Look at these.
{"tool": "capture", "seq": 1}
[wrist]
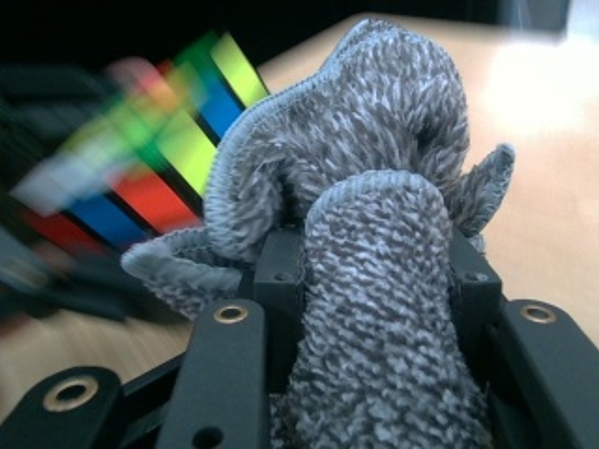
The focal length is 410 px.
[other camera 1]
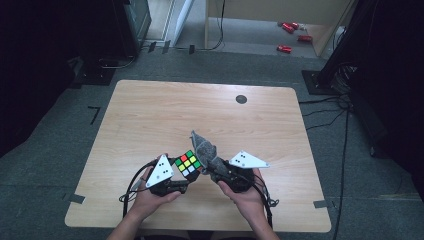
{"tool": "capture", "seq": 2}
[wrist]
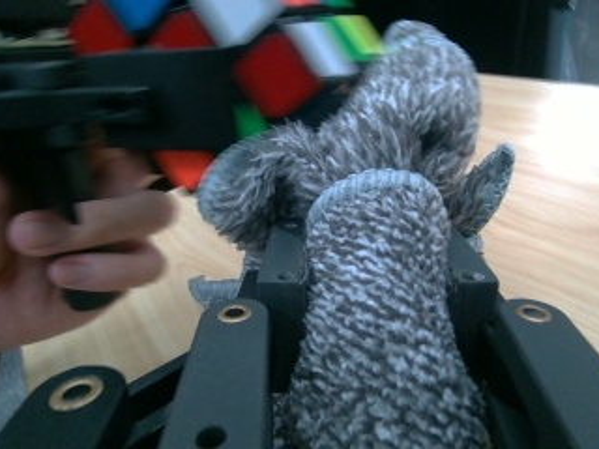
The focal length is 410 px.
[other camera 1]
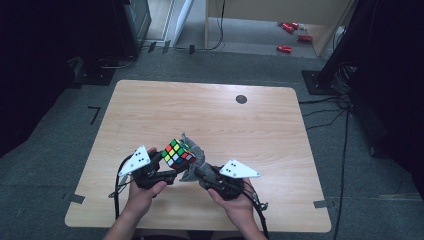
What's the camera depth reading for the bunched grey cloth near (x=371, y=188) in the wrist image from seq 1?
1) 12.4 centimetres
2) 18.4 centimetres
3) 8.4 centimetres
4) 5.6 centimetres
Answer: 3
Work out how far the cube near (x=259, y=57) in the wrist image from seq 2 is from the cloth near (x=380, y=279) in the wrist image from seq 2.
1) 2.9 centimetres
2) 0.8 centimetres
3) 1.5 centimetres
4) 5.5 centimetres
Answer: 4
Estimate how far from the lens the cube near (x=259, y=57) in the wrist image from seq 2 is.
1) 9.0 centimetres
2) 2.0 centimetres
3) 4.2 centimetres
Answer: 1
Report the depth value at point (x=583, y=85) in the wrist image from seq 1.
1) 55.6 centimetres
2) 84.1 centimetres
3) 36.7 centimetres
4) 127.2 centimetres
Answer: 3
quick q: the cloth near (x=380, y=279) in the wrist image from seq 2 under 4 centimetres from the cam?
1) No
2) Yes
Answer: 1
